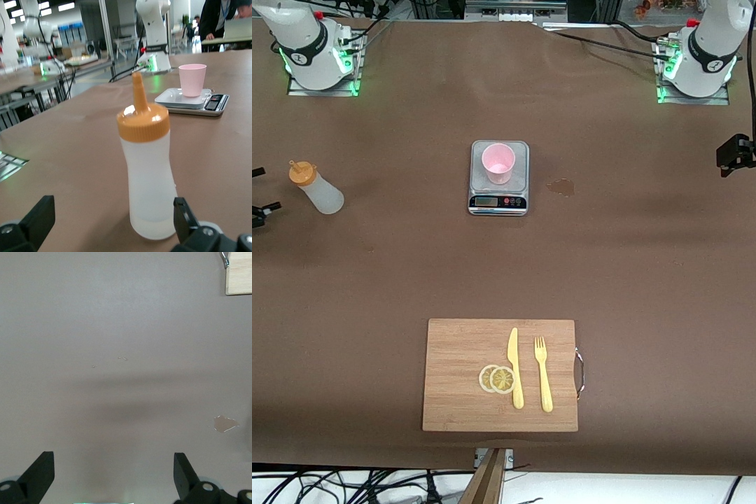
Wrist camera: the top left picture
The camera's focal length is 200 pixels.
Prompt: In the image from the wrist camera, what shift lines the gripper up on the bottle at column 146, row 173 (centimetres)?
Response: 2.7 cm to the right, then 1.1 cm up

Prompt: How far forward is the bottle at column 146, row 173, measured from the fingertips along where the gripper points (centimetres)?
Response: 3.4 cm

